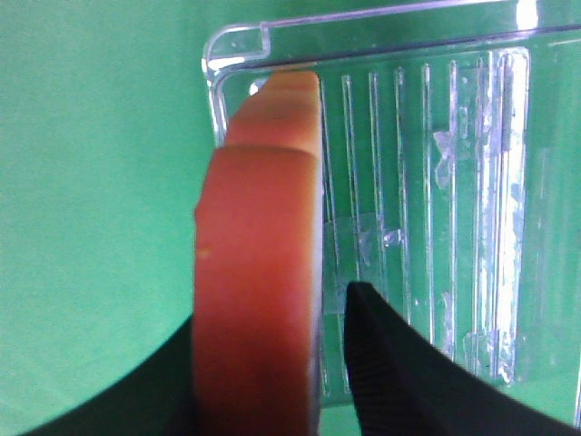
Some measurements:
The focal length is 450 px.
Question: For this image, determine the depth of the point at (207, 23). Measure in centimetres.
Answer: The depth is 17.9 centimetres.

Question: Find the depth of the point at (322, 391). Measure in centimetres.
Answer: Depth: 23.6 centimetres.

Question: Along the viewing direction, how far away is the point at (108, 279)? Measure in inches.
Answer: The camera is 8.4 inches from the point at (108, 279).

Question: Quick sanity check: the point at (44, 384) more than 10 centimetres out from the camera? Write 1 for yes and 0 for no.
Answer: 1

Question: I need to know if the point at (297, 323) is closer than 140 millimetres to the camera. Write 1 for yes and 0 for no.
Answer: 1

